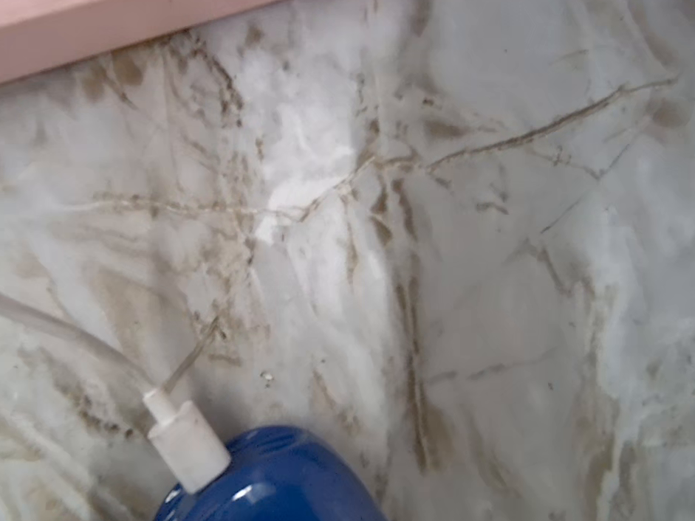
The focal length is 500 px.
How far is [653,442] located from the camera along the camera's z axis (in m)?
0.179

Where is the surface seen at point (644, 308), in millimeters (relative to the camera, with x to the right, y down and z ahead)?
(91, 15, 177)

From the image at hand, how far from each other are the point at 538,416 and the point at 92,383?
130 millimetres

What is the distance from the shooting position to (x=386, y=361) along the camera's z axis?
14.2 centimetres

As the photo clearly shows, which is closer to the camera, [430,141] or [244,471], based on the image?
[244,471]

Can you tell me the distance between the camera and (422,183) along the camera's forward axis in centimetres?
14.7

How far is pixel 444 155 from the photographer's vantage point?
15.0cm

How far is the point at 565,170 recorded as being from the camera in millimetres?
166

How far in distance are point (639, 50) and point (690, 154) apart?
3.6cm

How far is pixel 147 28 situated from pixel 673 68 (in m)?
0.162

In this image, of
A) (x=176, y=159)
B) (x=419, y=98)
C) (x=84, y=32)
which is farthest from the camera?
(x=419, y=98)

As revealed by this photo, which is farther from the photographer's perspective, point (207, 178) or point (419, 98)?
point (419, 98)

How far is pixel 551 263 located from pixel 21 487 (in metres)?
0.157

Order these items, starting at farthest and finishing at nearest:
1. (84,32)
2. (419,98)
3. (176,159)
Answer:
(419,98), (176,159), (84,32)

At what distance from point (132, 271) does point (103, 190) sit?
0.064ft

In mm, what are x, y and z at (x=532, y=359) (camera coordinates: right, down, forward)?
(54, 28, 161)

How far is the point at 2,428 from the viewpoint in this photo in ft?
0.335

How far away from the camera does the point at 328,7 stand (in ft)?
0.448

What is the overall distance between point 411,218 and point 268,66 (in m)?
0.054

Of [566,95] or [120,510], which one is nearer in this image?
[120,510]

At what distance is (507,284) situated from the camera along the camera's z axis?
15.8 cm

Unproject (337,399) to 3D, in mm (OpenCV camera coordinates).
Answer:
(-4, 36, 136)

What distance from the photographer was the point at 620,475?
174 millimetres
